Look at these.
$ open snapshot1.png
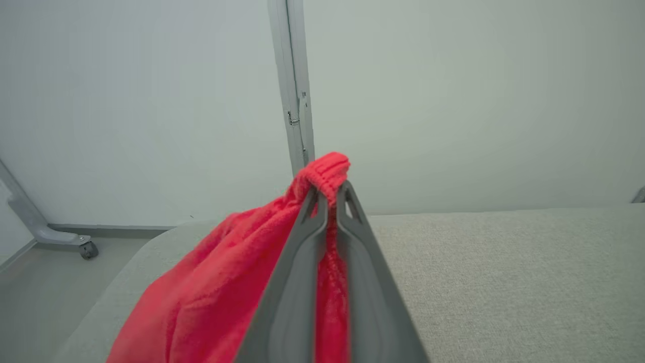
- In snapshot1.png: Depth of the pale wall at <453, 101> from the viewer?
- Somewhere near 51.6 cm.
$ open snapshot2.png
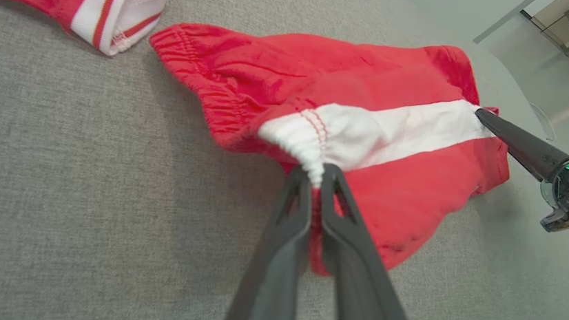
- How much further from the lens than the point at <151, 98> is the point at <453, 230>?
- 9.4 cm farther.
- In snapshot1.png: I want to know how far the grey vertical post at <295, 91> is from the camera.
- Close to 52.1 cm.
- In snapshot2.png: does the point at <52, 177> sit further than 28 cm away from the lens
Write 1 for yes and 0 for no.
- 0
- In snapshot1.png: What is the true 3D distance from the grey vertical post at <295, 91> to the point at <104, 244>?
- Close to 86.0 cm.
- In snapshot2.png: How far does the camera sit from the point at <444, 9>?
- About 76.7 cm from the camera.
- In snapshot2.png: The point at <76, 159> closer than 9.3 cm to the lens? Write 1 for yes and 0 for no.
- 0
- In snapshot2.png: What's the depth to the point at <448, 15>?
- 77.9 cm, roughly.
